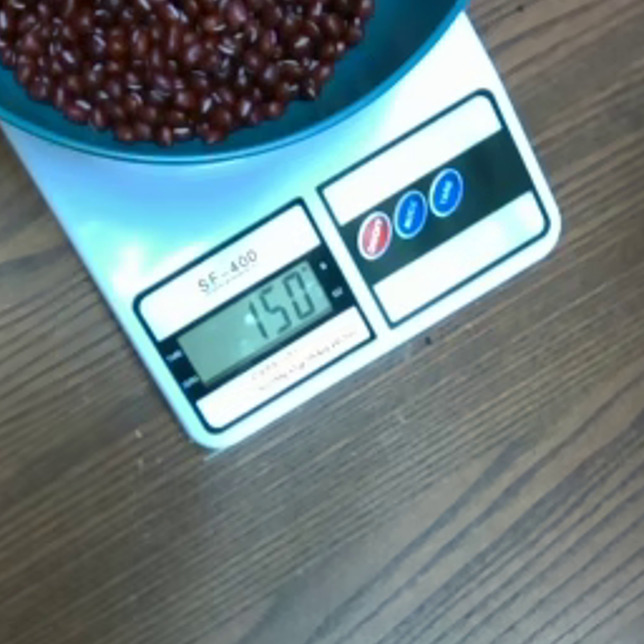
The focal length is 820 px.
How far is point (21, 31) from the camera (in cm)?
23.7
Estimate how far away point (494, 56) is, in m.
0.30
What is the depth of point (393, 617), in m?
0.32
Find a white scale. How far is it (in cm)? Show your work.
Position in the image: (283, 257)
Edge pixels: (106, 296), (492, 64)
Size in pixels = √((492 - 106)² + (296 - 64)²) = 450 px
Real size ≈ 15.3 cm
Distance = focal length · real size / size in pixels = 820 · 15.3 / 450 = 27.9 cm
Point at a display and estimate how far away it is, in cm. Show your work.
Position in the image: (283, 308)
Edge pixels: (193, 362), (320, 286)
Size in pixels = √((320 - 193)² + (362 - 286)²) = 148 px
Real size ≈ 5.2 cm
Distance = focal length · real size / size in pixels = 820 · 5.2 / 148 = 28.8 cm
